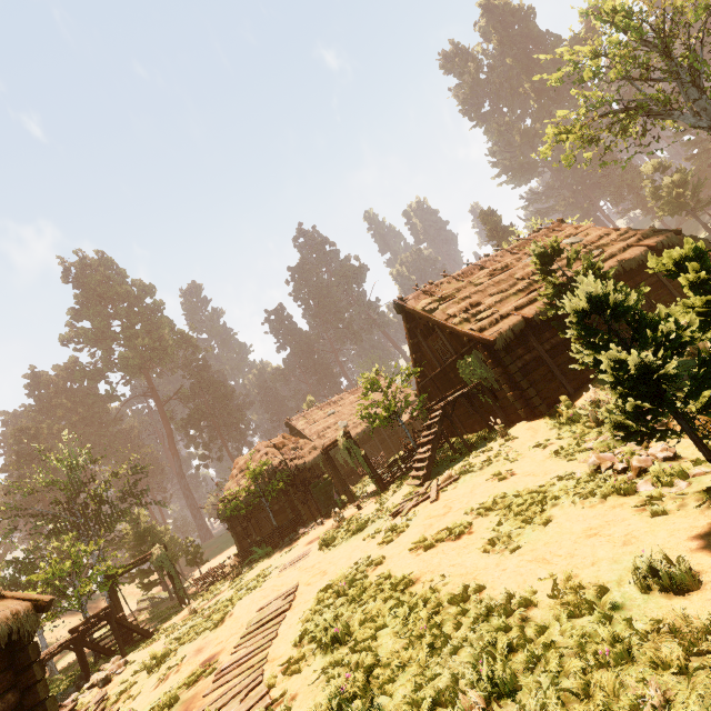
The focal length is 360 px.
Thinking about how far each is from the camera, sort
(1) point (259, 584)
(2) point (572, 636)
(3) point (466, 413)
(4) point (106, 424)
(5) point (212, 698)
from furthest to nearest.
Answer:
(4) point (106, 424) → (3) point (466, 413) → (1) point (259, 584) → (5) point (212, 698) → (2) point (572, 636)

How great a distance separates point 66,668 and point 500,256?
118 feet

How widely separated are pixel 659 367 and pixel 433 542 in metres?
5.93

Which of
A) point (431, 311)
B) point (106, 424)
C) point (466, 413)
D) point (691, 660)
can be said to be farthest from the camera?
point (106, 424)

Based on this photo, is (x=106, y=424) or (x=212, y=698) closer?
(x=212, y=698)

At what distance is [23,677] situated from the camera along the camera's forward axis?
7.19 meters

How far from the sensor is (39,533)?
2338 cm

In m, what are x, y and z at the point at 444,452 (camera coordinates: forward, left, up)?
(17.58, -4.42, -4.81)

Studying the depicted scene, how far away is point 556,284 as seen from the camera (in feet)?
42.2

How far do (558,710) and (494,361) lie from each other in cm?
1182

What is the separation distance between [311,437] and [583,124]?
93.5ft

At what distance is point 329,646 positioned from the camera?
19.8 ft

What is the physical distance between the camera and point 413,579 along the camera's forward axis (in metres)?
6.93

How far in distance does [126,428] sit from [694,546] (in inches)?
2939

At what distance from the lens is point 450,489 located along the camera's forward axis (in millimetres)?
11461

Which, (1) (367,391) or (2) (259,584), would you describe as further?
(1) (367,391)

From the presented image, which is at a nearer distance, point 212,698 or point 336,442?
point 212,698

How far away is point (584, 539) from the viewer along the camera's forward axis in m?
5.87

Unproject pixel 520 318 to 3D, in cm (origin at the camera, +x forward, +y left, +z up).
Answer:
(1455, -675, 152)

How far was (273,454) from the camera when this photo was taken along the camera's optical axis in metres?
25.2

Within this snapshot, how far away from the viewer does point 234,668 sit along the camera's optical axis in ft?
25.4

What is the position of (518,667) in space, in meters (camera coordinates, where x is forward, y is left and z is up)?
(4.10, -1.88, -3.60)

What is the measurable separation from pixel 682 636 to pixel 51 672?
33.3 metres
